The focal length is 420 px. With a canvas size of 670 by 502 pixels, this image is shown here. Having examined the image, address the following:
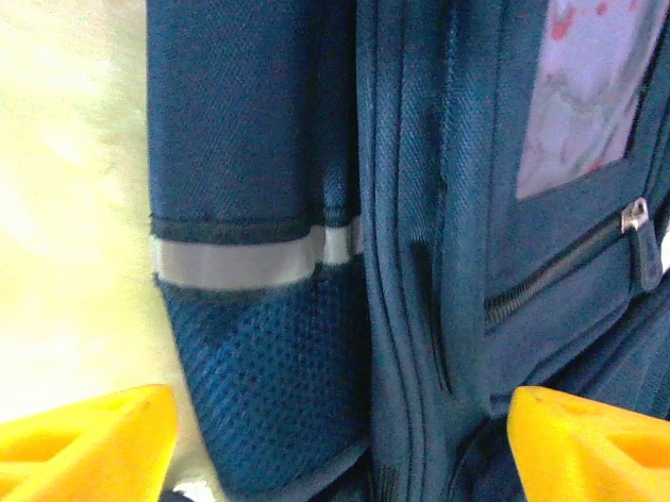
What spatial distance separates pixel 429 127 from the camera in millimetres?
104

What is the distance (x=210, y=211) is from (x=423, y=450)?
0.100m

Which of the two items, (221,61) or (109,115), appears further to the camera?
(109,115)

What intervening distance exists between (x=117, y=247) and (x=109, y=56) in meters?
0.054

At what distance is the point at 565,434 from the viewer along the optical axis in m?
0.071

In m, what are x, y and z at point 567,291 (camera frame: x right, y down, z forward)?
(0.088, 0.016, 0.157)

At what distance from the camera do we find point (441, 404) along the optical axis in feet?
0.431

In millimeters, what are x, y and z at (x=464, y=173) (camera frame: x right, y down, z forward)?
(33, -20, 105)

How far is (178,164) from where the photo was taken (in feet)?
0.320

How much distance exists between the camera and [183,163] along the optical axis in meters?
0.097

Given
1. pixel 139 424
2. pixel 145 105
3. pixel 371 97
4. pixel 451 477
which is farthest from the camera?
pixel 451 477

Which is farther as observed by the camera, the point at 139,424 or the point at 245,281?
the point at 245,281

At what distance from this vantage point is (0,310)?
0.107 metres

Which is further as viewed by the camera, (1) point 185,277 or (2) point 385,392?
(2) point 385,392

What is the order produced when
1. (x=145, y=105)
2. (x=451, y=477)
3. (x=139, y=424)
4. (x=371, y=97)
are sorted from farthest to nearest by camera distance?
(x=451, y=477) > (x=145, y=105) > (x=371, y=97) > (x=139, y=424)

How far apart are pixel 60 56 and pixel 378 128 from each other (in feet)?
0.282

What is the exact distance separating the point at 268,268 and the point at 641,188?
164 mm

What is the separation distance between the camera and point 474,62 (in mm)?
98

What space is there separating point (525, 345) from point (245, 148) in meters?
0.116

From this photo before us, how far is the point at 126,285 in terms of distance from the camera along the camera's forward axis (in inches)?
4.91

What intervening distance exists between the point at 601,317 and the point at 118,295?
0.185 metres

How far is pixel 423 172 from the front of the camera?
0.107 metres

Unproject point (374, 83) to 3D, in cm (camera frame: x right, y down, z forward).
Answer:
(1.0, -4.0, 10.0)
